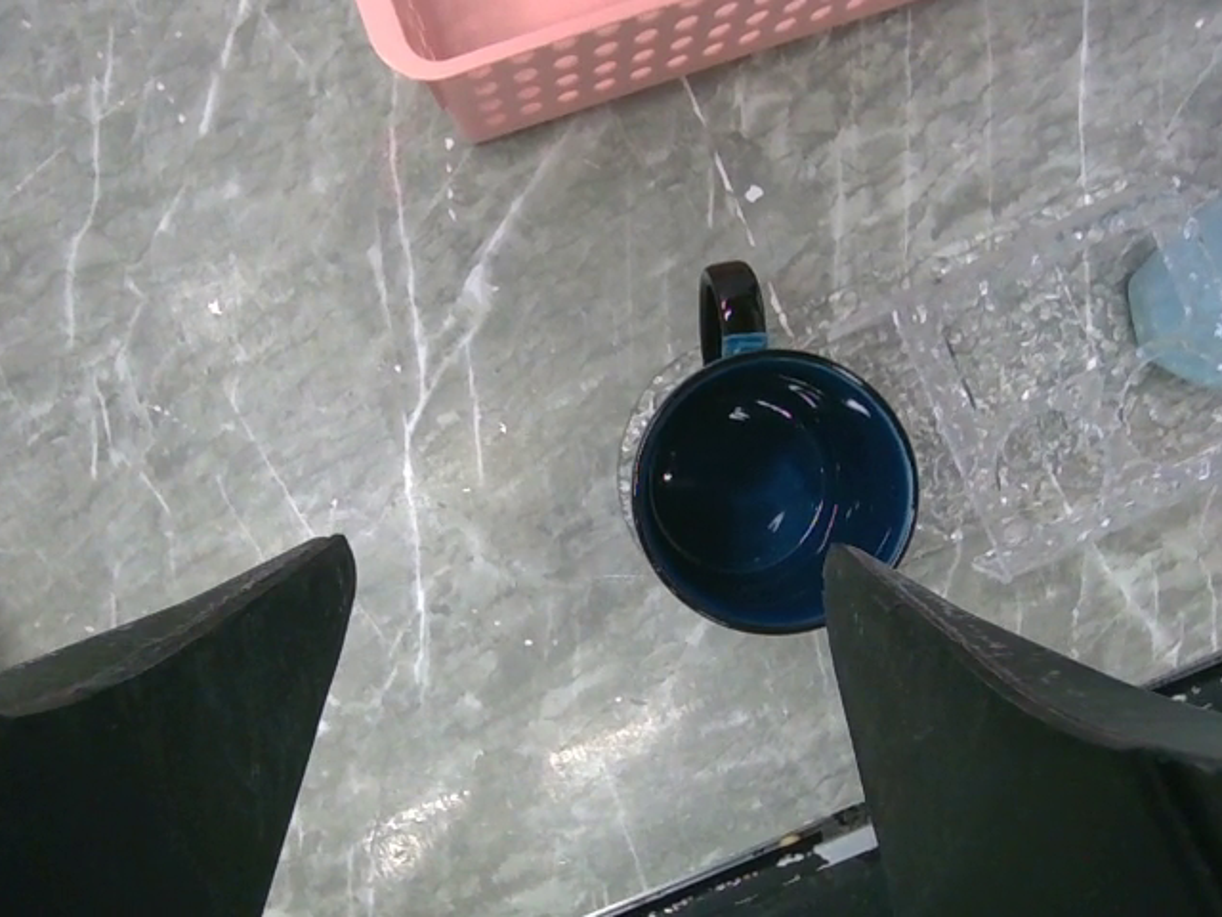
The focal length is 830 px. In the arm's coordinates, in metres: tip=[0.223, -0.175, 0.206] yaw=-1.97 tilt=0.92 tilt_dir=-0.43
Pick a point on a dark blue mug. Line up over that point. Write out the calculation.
Dark blue mug: at (774, 472)
Going straight down, the gripper lands at: (584, 520)
Gap right in the image ≈ 0.075 m
Gap up in the image ≈ 0.020 m
Image right, in the arm's axes = (cos(yaw), sin(yaw)) = (cos(-1.97), sin(-1.97)) = (-0.389, -0.921)
Image up, in the arm's axes = (-sin(yaw), cos(yaw)) = (0.921, -0.389)
Move = gap right × image right + gap up × image up = 0.075 × (-0.389, -0.921) + 0.020 × (0.921, -0.389) = (-0.011, -0.077) m
Goal = tip + move = (0.223, -0.175) + (-0.011, -0.077) = (0.212, -0.252) m
Distance to move = √((-0.011)² + (-0.077)²) = 0.078 m
Already lined up (within 0.02 m)? 0.078 ≥ 0.02, so no
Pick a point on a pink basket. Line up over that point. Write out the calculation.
Pink basket: at (522, 62)
Going straight down, the gripper lands at: (584, 520)
Gap right in the image ≈ -0.023 m
Gap up in the image ≈ 0.152 m
Image right, in the arm's axes = (cos(yaw), sin(yaw)) = (cos(-1.97), sin(-1.97)) = (-0.389, -0.921)
Image up, in the arm's axes = (-sin(yaw), cos(yaw)) = (0.921, -0.389)
Move = gap right × image right + gap up × image up = -0.023 × (-0.389, -0.921) + 0.152 × (0.921, -0.389) = (0.149, -0.038) m
Goal = tip + move = (0.223, -0.175) + (0.149, -0.038) = (0.372, -0.213) m
Distance to move = √(0.149² + (-0.038)²) = 0.154 m
Already lined up (within 0.02 m)? 0.154 ≥ 0.02, so no
